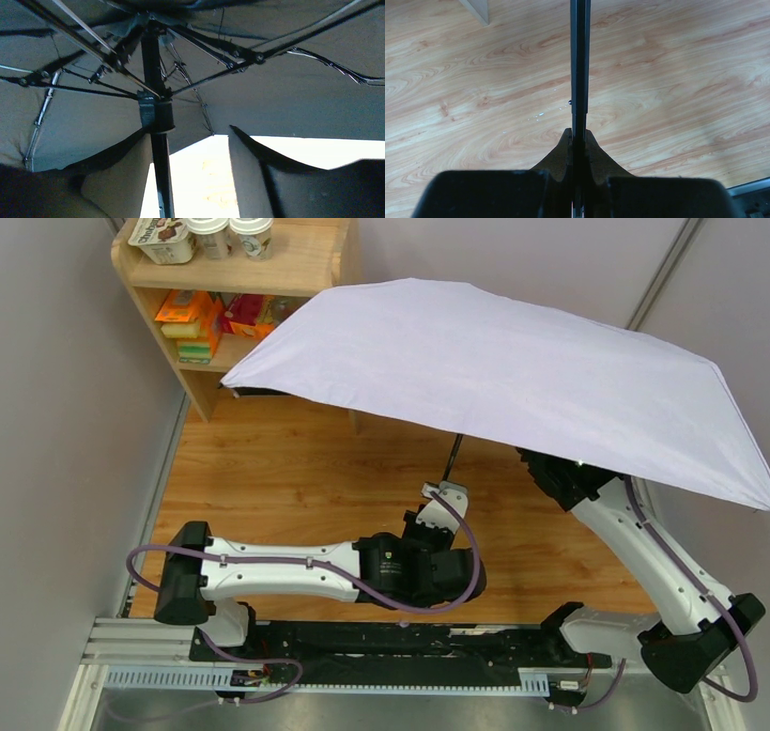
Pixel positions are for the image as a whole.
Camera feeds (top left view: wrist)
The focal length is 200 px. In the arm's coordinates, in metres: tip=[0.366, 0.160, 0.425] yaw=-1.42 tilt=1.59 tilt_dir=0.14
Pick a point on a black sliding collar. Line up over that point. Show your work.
Black sliding collar: at (157, 113)
Going straight down, the gripper lands at: (189, 130)
Gap right in the picture ~ -0.006 m
Gap up in the picture ~ -0.001 m
Picture right, in the arm's axes = (cos(yaw), sin(yaw)) = (cos(-1.42), sin(-1.42)) = (0.150, -0.989)
Picture up, in the arm's axes = (-sin(yaw), cos(yaw)) = (0.989, 0.150)
Move = gap right * picture right + gap up * picture up = -0.006 * (0.150, -0.989) + (-0.001) * (0.989, 0.150) = (-0.002, 0.006) m
Goal = tip + move = (0.366, 0.160) + (-0.002, 0.006) = (0.364, 0.166) m
Length of the move = sqrt((-0.002)**2 + 0.006**2) = 0.006 m
Already lined up (within 0.02 m)? 0.006 < 0.02, so yes
